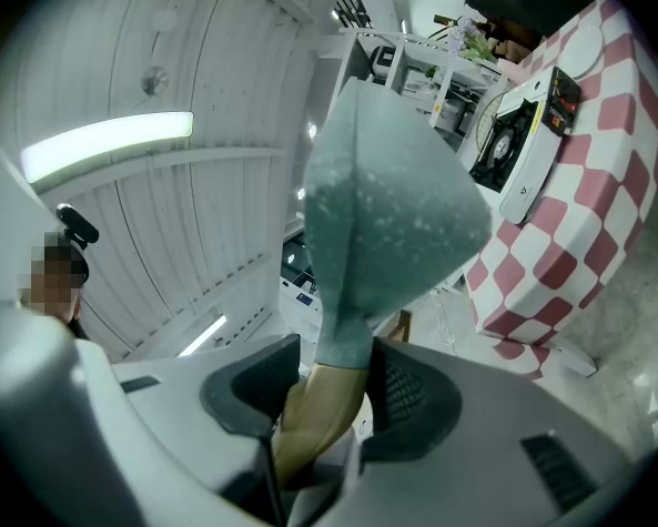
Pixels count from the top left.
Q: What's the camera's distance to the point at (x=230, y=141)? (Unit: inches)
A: 57.2 inches
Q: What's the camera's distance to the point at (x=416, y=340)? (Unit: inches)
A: 74.3 inches
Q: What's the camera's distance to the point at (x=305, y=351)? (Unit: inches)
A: 154.1 inches
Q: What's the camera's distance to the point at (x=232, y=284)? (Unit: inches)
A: 100.9 inches
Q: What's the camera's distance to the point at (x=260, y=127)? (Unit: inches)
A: 65.1 inches
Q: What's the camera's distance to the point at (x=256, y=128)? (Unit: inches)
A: 64.1 inches
